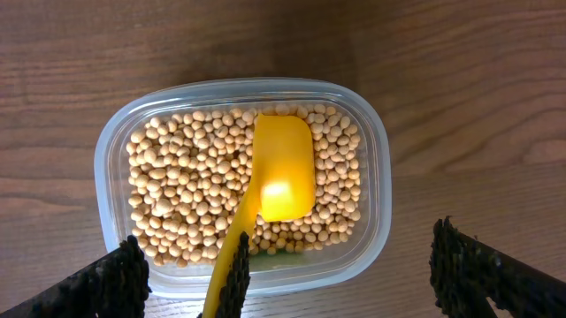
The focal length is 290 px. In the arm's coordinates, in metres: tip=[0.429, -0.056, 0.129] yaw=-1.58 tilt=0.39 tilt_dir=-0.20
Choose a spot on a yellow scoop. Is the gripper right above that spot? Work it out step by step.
Yellow scoop: pixel (279, 193)
Spot straight below the gripper: (272, 216)
Error right in the picture ≈ 0.004 m
Error up in the picture ≈ 0.013 m
Picture right, in the arm's axes = (cos(yaw), sin(yaw)) = (cos(-1.58), sin(-1.58)) = (-0.009, -1.000)
Picture up, in the arm's axes = (-sin(yaw), cos(yaw)) = (1.000, -0.009)
Move = error right × picture right + error up × picture up = 0.004 × (-0.009, -1.000) + 0.013 × (1.000, -0.009) = (0.013, -0.004) m
New position = tip + move = (0.429, -0.056) + (0.013, -0.004) = (0.442, -0.060) m
Distance to move = √(0.013² + (-0.004)²) = 0.014 m
Lined up (within 0.02 m)? 0.014 < 0.02, so yes
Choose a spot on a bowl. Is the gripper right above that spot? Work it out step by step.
Bowl: pixel (286, 273)
Spot straight below the gripper: (272, 216)
Error right in the picture ≈ 0.009 m
Error up in the picture ≈ -0.036 m
Picture right, in the arm's axes = (cos(yaw), sin(yaw)) = (cos(-1.58), sin(-1.58)) = (-0.009, -1.000)
Picture up, in the arm's axes = (-sin(yaw), cos(yaw)) = (1.000, -0.009)
Move = error right × picture right + error up × picture up = 0.009 × (-0.009, -1.000) + (-0.036) × (1.000, -0.009) = (-0.036, -0.009) m
New position = tip + move = (0.429, -0.056) + (-0.036, -0.009) = (0.393, -0.065) m
Distance to move = √((-0.036)² + (-0.009)²) = 0.037 m
Lined up (within 0.02 m)? 0.037 ≥ 0.02, so no
